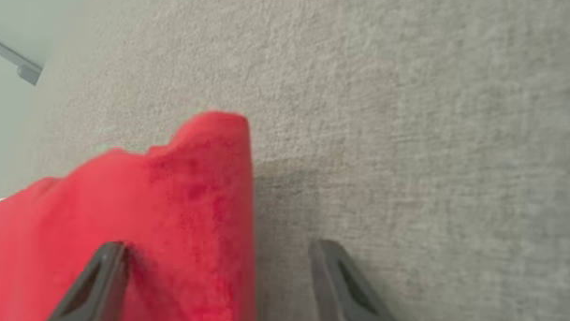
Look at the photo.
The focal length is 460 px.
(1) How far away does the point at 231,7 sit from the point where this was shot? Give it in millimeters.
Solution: Looks like 226 mm.
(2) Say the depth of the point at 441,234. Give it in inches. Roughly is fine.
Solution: Looks like 4 in.
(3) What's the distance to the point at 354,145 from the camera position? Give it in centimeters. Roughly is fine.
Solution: I'd say 14 cm.
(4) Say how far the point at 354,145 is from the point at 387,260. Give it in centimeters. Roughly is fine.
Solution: roughly 4 cm
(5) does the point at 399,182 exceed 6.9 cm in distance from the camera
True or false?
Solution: true
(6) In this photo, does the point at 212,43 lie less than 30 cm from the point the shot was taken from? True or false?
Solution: true
